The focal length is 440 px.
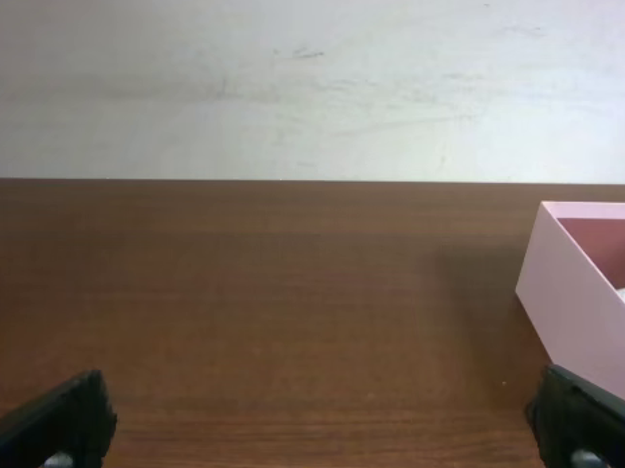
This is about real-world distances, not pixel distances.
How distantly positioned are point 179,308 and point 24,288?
157 mm

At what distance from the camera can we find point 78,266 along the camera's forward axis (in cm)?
44.4

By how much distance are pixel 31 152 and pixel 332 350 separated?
545mm

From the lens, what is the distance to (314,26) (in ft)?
1.725

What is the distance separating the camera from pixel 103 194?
0.598 meters

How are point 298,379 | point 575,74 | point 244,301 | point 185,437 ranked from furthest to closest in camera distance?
point 575,74 > point 244,301 > point 298,379 > point 185,437

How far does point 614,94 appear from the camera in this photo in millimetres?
542

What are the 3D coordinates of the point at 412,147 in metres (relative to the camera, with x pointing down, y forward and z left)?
(-0.118, 0.593, -0.137)

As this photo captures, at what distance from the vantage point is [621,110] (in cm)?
55.1

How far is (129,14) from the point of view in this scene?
1.745 ft

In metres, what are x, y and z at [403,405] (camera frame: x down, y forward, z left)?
(0.116, 0.291, -0.061)

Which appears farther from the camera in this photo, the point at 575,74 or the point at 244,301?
the point at 575,74

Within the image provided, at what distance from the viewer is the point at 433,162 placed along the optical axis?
0.602 m

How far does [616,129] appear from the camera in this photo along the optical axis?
564 mm

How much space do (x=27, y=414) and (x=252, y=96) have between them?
54.2 centimetres

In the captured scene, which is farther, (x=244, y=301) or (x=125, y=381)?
(x=244, y=301)

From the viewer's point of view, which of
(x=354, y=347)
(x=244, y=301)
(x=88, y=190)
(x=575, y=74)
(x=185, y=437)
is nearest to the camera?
(x=185, y=437)

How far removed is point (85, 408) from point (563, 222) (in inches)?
14.34

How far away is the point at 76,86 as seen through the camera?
578mm

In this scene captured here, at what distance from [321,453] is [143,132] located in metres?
0.496

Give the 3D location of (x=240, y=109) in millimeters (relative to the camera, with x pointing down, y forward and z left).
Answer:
(-164, 581, 95)

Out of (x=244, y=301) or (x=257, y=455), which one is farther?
(x=244, y=301)

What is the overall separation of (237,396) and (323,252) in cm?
19.4
